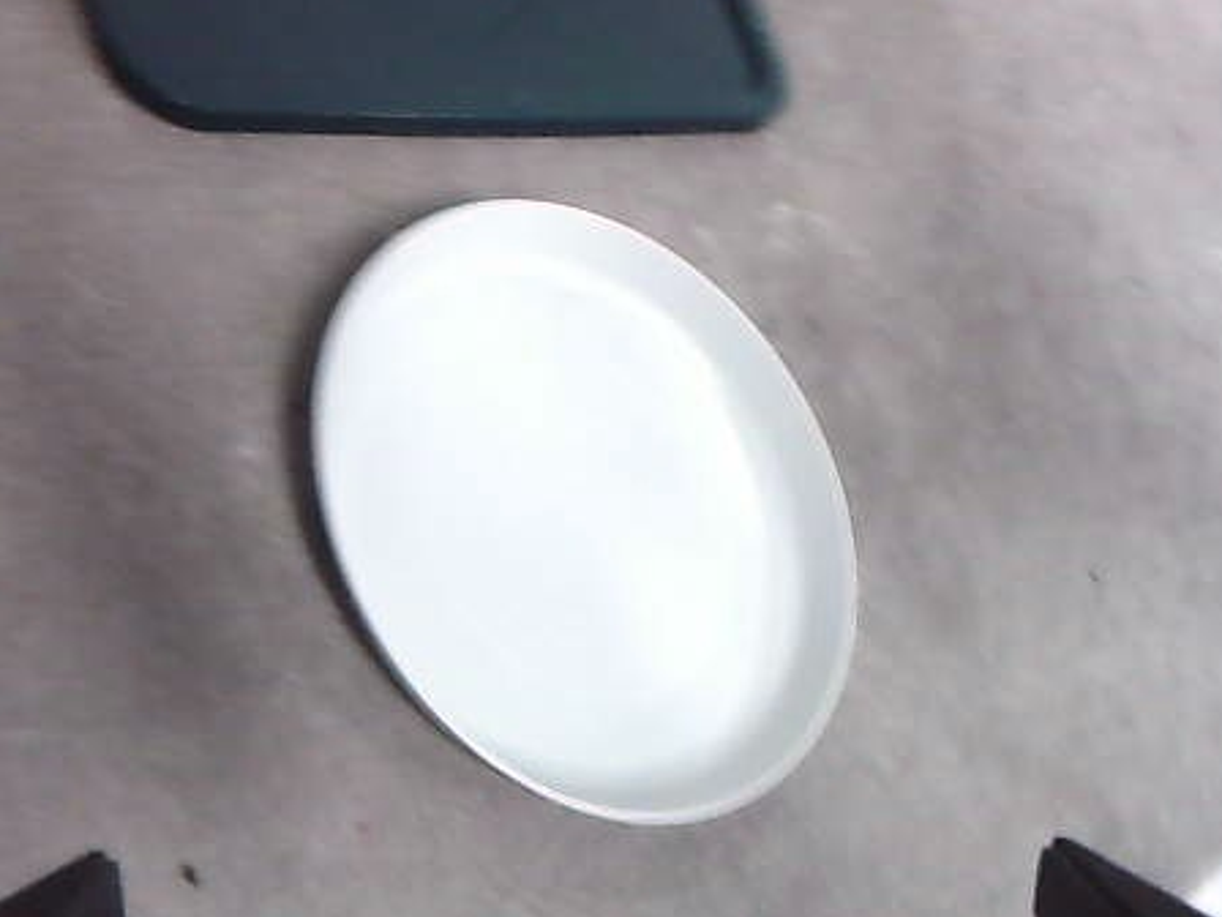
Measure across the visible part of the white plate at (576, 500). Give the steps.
Physical span ≈ 19.0 cm
Edges: (397, 233), (767, 789)
Span in pixels = √((767 − 397)² + (789 − 233)²) = 668 px
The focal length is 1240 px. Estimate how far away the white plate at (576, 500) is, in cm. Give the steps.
Distance = focal length × physical span ÷ span in pixels = 1240 × 19.0 ÷ 668 = 35.3 cm
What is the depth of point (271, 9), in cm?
35.6
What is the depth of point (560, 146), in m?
0.416
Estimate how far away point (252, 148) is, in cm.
34.4
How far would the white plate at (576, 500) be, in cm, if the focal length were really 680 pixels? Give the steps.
Distance = focal length × physical span ÷ span in pixels = 680 × 19.0 ÷ 668 = 19.3 cm
